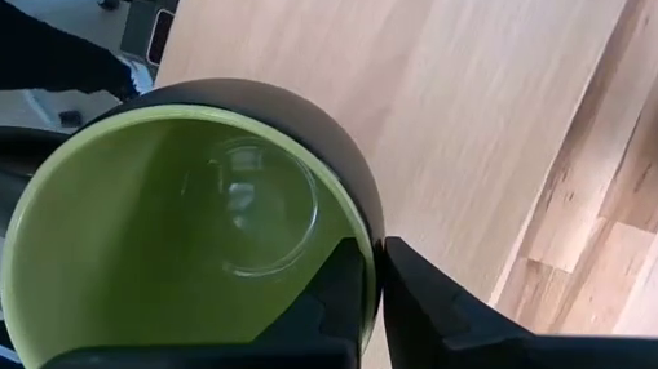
Which is the far one, point 601,287 or point 190,13? Point 601,287.
Roughly how far is point 194,187 from point 425,203 in the actual scene? 0.107 metres.
Quick check: how far is point 414,222 from point 640,346? 0.168 metres.
Guess how far point 425,203 is from the lens. 0.201 metres.
Camera-to-point 640,346 range? 0.035 metres.
From the camera's point of view, which is nearer: point 352,8 or point 194,187? Point 194,187.
